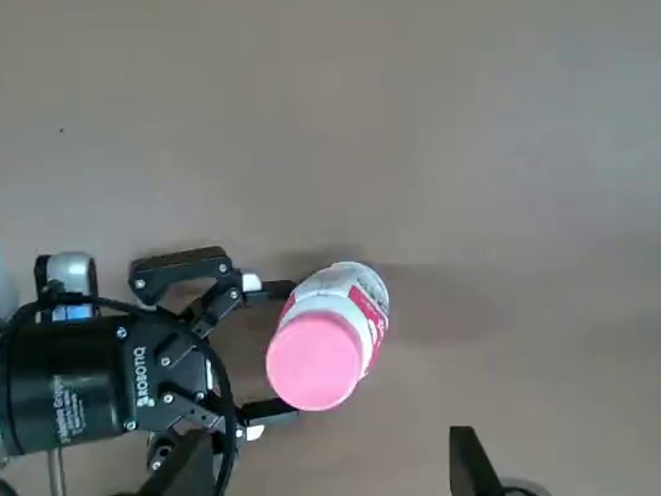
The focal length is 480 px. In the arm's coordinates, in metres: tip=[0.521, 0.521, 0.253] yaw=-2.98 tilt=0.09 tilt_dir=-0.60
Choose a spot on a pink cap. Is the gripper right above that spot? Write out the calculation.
Pink cap: pixel (313, 359)
Spot straight below the gripper: (346, 398)
Error right in the image ≈ -0.014 m
Error up in the image ≈ 0.016 m
Image right, in the arm's axes = (cos(yaw), sin(yaw)) = (cos(-2.98), sin(-2.98)) = (-0.987, -0.161)
Image up, in the arm's axes = (-sin(yaw), cos(yaw)) = (0.161, -0.987)
Move = error right × image right + error up × image up = -0.014 × (-0.987, -0.161) + 0.016 × (0.161, -0.987) = (0.016, -0.014) m
Goal = tip + move = (0.521, 0.521) + (0.016, -0.014) = (0.537, 0.507) m
Distance to move = √(0.016² + (-0.014)²) = 0.021 m
Lined up (within 0.02 m)? 0.021 ≥ 0.02, so no
